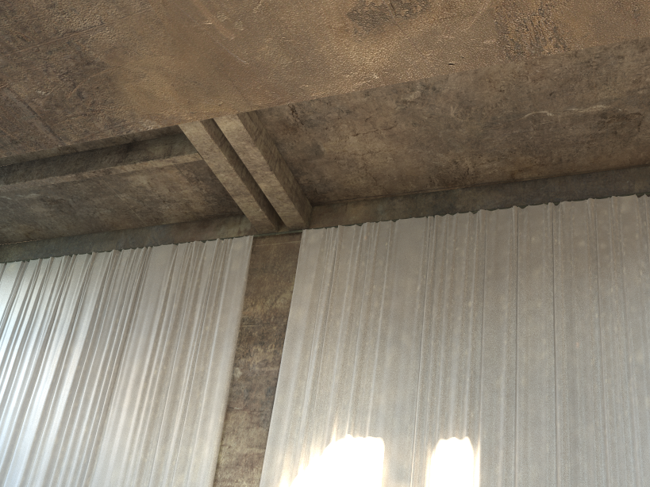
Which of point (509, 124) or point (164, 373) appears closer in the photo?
point (509, 124)

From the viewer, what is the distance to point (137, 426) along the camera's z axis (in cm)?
1275

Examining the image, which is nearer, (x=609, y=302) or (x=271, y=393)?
(x=609, y=302)

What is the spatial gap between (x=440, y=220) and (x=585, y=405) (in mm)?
4270

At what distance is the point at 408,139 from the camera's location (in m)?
12.5

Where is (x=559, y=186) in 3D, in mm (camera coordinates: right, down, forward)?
(4106, -966, 12684)

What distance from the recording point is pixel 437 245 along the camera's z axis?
12654 millimetres

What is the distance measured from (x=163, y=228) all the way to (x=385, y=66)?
1250cm

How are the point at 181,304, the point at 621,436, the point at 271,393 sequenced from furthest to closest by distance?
the point at 181,304 > the point at 271,393 > the point at 621,436

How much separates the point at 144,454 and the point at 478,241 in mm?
7140

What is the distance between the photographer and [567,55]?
34.8 feet

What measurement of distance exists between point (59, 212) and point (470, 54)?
545 inches

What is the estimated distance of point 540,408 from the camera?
411 inches

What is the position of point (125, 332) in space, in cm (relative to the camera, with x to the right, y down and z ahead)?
(-409, 182, 1408)

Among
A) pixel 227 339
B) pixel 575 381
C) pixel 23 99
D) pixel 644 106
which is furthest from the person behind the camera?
pixel 227 339

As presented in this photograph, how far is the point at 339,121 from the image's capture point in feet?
40.3

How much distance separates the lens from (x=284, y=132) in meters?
12.7

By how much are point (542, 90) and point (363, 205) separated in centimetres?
411

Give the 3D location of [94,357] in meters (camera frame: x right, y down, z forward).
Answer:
(-4.74, 2.32, 14.01)

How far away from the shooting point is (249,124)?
1205 cm

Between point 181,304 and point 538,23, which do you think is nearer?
point 538,23

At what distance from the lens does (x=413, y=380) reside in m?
11.4

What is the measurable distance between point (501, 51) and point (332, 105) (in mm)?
8523
